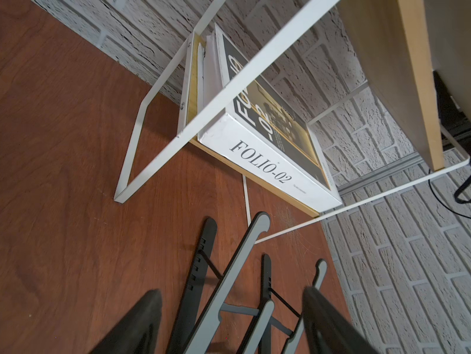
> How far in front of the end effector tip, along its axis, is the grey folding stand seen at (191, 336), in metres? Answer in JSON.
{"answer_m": 0.067}
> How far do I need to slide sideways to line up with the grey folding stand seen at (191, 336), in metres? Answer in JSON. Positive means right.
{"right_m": -0.049}
